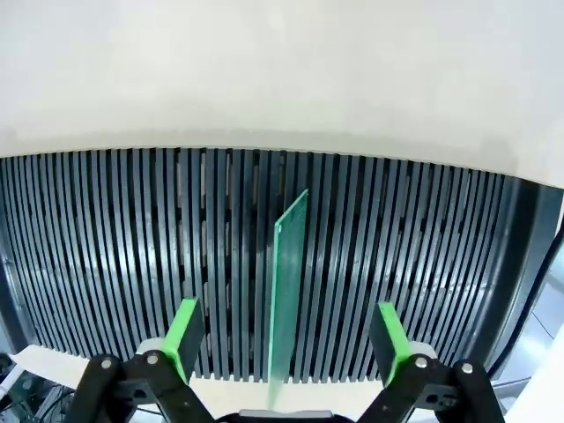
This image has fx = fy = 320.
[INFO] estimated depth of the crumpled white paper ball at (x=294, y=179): No crumpled white paper ball in view.
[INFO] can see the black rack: YES.
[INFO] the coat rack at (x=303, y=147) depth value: No coat rack in view.
